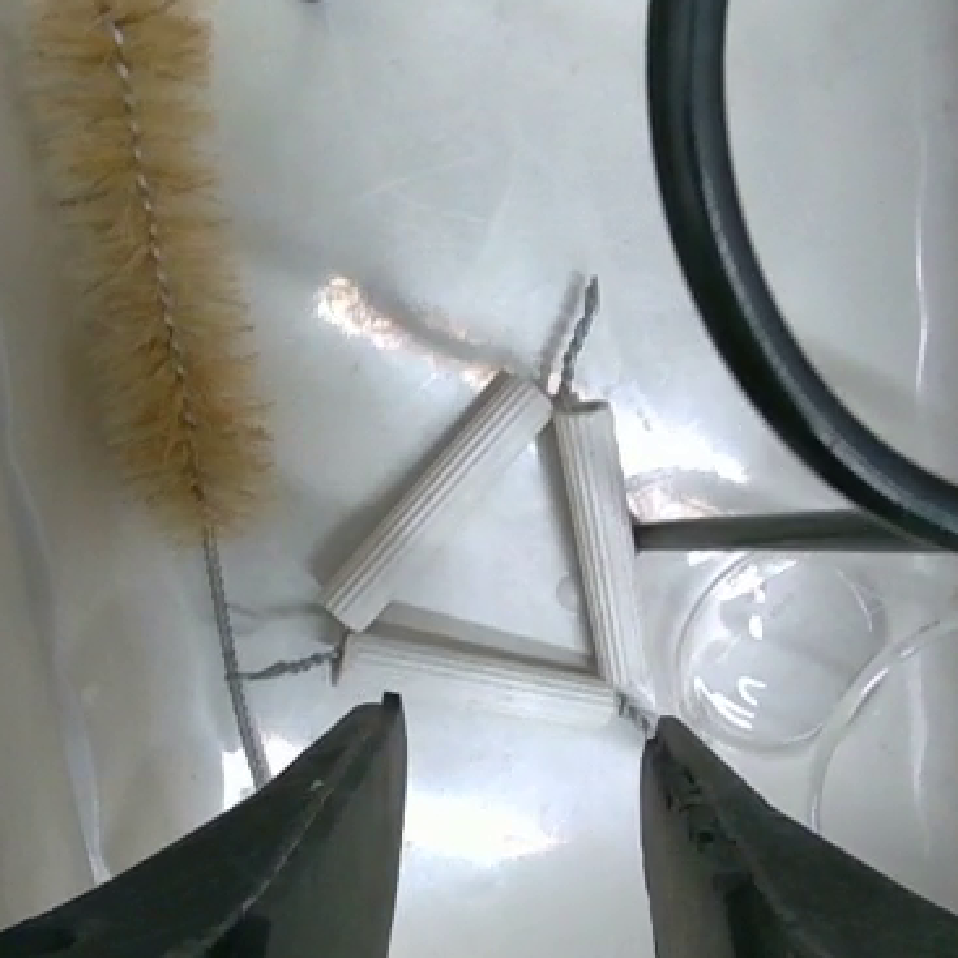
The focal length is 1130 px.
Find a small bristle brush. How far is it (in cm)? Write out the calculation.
Pixel: (118, 43)
Edges: (89, 382), (249, 360)
Size in pixels = sqrt((249 - 89)**2 + (382 - 360)**2) = 162 px
Actual size ~ 2.6 cm
Depth = focal length * actual size / size in pixels = 1130 * 2.6 / 162 = 18.1 cm
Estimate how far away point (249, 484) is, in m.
0.20
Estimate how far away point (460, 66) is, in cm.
19.2
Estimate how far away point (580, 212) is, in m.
0.20
